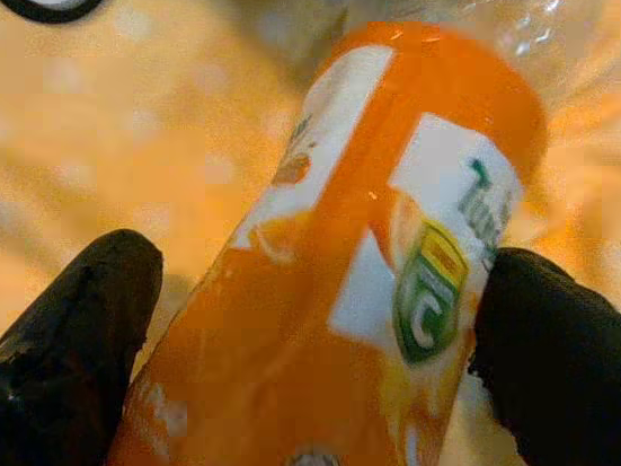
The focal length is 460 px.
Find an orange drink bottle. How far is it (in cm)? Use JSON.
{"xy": [346, 289], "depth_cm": 7.0}
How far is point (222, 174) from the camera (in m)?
0.13
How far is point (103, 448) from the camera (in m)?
0.07
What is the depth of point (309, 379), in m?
0.07
